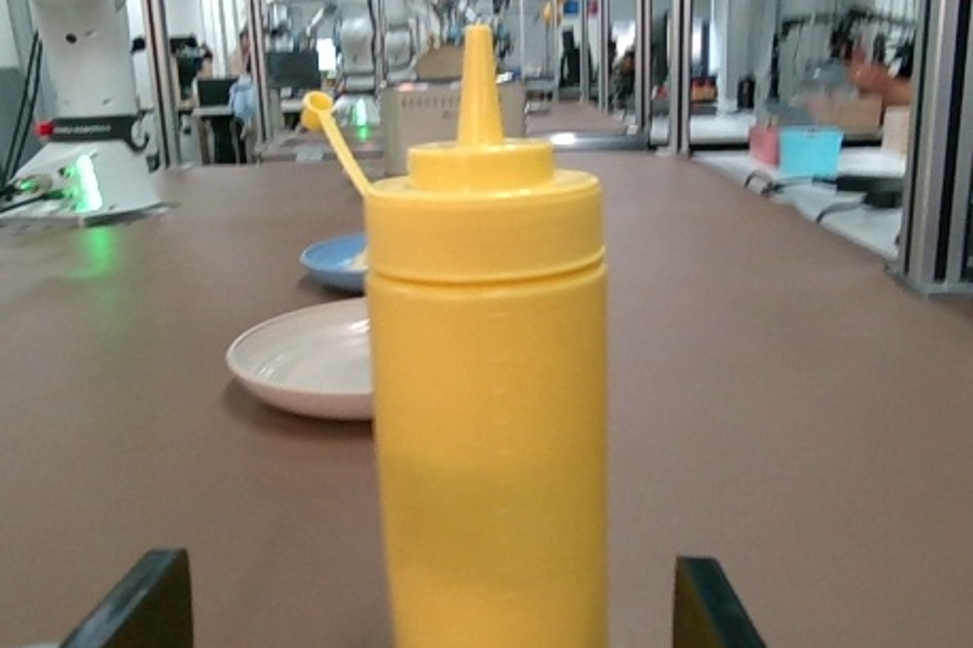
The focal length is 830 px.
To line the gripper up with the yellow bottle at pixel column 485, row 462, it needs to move 0.9 centimeters right.
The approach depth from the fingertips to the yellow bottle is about 3.6 centimeters.
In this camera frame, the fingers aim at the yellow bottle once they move up.
